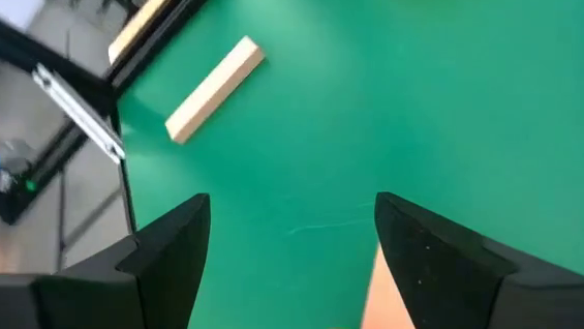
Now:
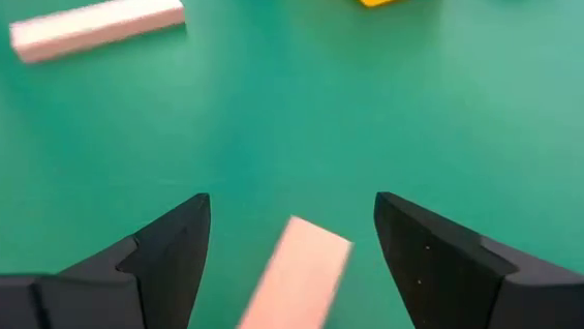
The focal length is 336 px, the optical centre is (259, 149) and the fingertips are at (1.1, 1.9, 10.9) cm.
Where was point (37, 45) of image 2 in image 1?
[183, 129]
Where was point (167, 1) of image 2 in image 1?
[247, 50]
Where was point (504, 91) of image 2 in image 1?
out of view
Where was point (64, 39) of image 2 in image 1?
[195, 116]
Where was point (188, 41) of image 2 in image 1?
[274, 71]
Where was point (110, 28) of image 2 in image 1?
[218, 93]
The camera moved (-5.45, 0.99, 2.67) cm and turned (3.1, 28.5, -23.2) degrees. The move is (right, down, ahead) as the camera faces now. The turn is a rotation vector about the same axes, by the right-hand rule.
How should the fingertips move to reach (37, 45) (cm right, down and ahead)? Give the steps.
Match in image 1: (183, 129)
Lens distortion: small
With the camera's turn undone = (183, 129) rotated by (-3.1, -28.5, 23.2) degrees = (-12, 68)
Disparity in x = -12 - 37 = -49 px
Pixels from centre = -12 - 259 = -271 px
Depth = (focal length * move right - pixels from centre * move ahead) / disparity = (336 * (-5.45) - (-271) * 2.67) / (-49) = (-1831.2 - (-723.57)) / (-49) = -1107.63 / (-49) = 22.6 cm
Right of the camera: about -15.1 cm
Down from the camera: about -7.1 cm
From the fingertips = (right, down, depth) - fingertips = (-15.1, -7.1, 22.6) - (1.1, 1.9, 10.9) = (-16.2, -9.0, 11.7) cm
Between the fingers? no
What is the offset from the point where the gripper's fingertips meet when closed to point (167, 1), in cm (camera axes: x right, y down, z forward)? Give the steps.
Match in image 1: (247, 50)
Lens distortion: small
With the camera's turn undone = (247, 50) rotated by (-3.1, -28.5, 23.2) degrees = (112, 26)
Disparity in x = 112 - 167 = -55 px
Pixels from centre = 112 - 259 = -147 px
Depth = (focal length * move right - pixels from centre * move ahead) / disparity = (336 * (-5.45) - (-147) * 2.67) / (-55) = (-1831.2 - (-392.49)) / (-55) = -1438.71 / (-55) = 26.2 cm
Right of the camera = (x - centre x) * depth / focal length = (167 - 259) * 26.2 / 336 = -7.2 cm
Down from the camera = (y - centre y) * depth / focal length = (1 - 149) * 26.2 / 336 = -11.5 cm
From the fingertips = (right, down, depth) - fingertips = (-7.2, -11.5, 26.2) - (1.1, 1.9, 10.9) = (-8.3, -13.4, 15.3) cm
Between the fingers? no
